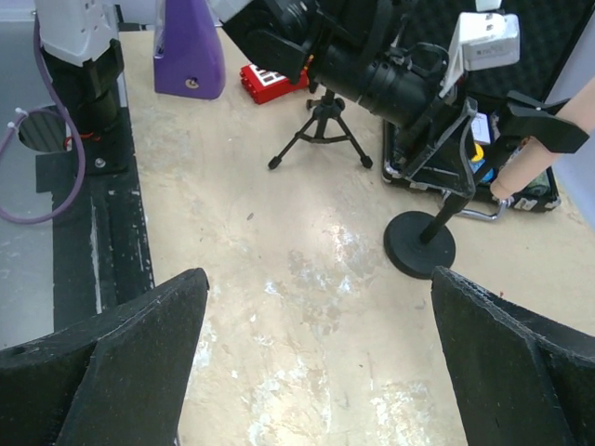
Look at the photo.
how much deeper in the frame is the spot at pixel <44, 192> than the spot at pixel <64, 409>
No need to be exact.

19 inches

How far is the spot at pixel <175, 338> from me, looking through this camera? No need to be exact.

5 inches

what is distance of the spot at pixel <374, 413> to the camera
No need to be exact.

19 inches

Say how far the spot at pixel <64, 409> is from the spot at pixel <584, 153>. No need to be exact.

33 inches

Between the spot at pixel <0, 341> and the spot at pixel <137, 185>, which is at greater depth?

the spot at pixel <137, 185>

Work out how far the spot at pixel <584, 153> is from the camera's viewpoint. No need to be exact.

27 inches

